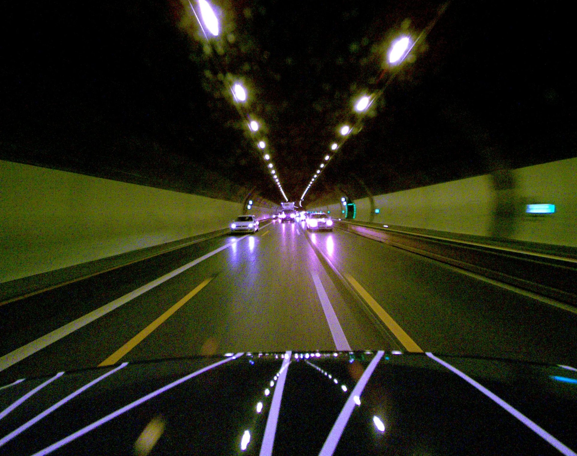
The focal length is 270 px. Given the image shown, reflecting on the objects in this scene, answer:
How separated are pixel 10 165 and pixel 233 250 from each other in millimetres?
7755

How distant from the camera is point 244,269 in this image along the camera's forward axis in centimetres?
824

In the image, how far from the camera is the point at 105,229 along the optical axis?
10.7m

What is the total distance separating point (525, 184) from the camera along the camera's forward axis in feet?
35.8

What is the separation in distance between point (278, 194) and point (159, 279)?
70.8 m

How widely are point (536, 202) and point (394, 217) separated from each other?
14.6m

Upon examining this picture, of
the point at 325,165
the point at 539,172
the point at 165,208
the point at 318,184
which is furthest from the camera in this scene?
the point at 318,184

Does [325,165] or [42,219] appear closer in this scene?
[42,219]

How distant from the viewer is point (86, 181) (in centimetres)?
933

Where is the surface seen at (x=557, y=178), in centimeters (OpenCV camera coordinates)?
(955, -175, 958)

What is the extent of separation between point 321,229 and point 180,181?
11.8 meters

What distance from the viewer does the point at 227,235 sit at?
21653 mm

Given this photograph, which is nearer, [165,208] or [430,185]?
[165,208]

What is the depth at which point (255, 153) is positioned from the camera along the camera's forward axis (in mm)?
24252

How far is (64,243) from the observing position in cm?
874

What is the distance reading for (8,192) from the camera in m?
6.93

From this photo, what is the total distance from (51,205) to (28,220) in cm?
84

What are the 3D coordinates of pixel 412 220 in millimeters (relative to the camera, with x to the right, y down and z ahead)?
(9707, -592, 21357)

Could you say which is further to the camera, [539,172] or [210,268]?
[539,172]

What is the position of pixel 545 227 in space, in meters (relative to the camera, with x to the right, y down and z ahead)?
(9.60, -0.03, 10.16)

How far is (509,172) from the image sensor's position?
37.8 ft

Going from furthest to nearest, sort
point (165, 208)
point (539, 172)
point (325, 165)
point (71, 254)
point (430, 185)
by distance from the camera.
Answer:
point (325, 165) > point (430, 185) > point (165, 208) > point (539, 172) > point (71, 254)

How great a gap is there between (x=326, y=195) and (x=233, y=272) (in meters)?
56.3
